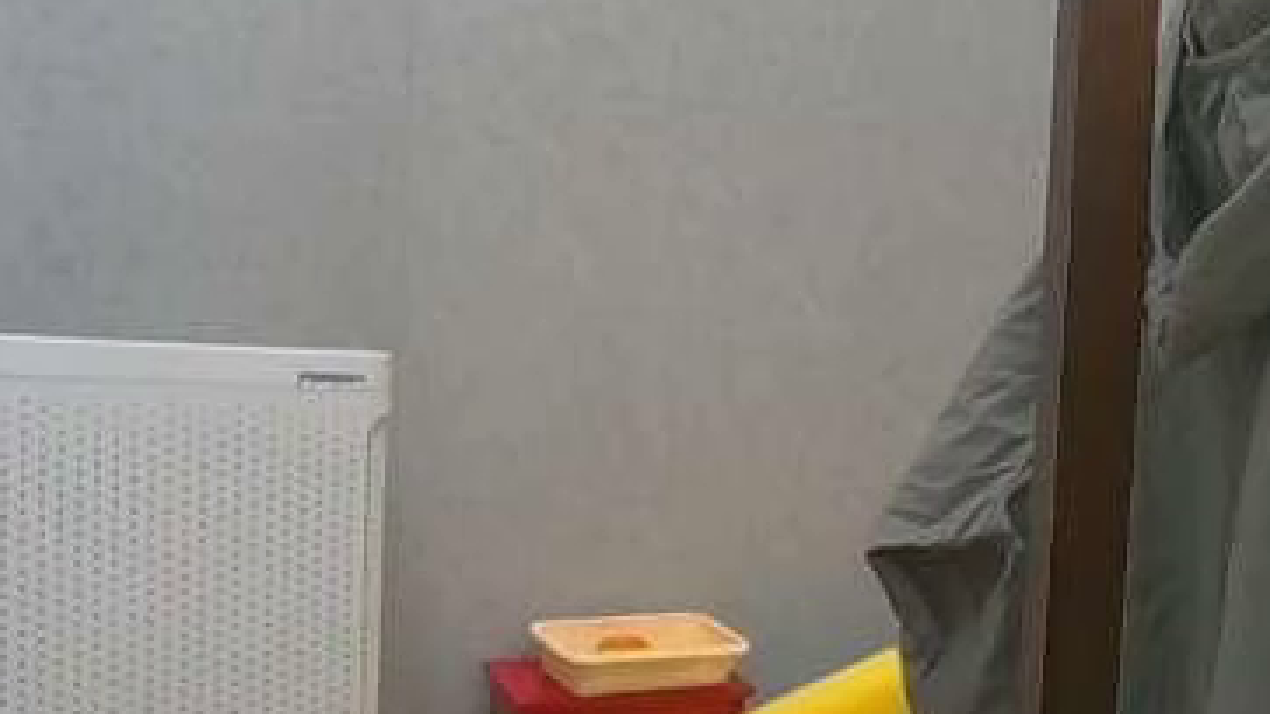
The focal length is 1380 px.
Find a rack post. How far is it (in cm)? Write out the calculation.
Position in the image: (1110, 215)
Opposite edges: (1044, 259), (1142, 264)
Size in pixels = √((1142 - 1044)² + (264 - 259)²) = 98 px
Actual size ≈ 4.4 cm
Depth = focal length × actual size / size in pixels = 1380 × 4.4 / 98 = 62.0 cm
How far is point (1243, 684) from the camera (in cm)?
53.8
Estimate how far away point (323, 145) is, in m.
1.873
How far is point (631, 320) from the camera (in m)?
2.111
